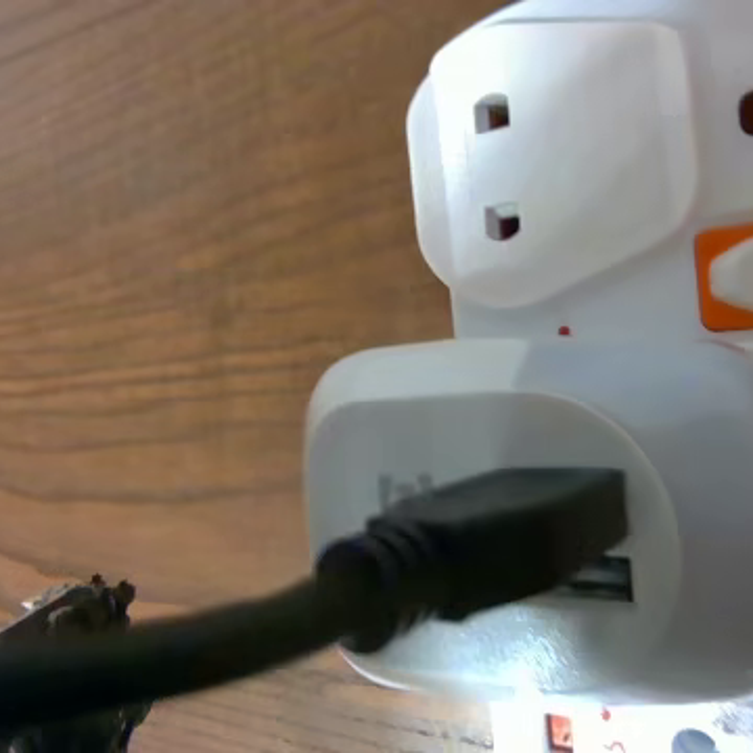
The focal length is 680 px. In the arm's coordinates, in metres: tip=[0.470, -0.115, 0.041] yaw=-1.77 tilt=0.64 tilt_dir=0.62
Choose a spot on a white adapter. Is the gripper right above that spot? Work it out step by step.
White adapter: at (436, 411)
Spot straight below the gripper: (435, 622)
Offset right in the image ~ 0.003 m
Offset up in the image ~ 0.029 m
Image right, in the arm's axes = (cos(yaw), sin(yaw)) = (cos(-1.77), sin(-1.77)) = (-0.198, -0.980)
Image up, in the arm's axes = (-sin(yaw), cos(yaw)) = (0.980, -0.198)
Move = offset right * image right + offset up * image up = 0.003 * (-0.198, -0.980) + 0.029 * (0.980, -0.198) = (0.028, -0.009) m
Goal = tip + move = (0.470, -0.115) + (0.028, -0.009) = (0.498, -0.124) m
Length of the move = sqrt(0.028**2 + (-0.009)**2) = 0.029 m
Lined up (within 0.02 m)? 0.029 >= 0.02, so no
